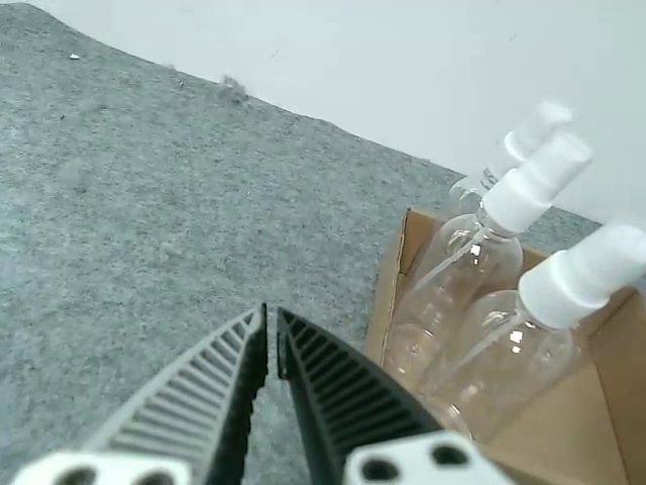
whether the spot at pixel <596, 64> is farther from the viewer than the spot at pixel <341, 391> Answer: Yes
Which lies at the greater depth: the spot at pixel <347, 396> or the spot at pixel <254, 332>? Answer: The spot at pixel <254, 332>
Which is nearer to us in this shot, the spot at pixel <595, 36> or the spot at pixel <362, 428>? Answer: The spot at pixel <362, 428>
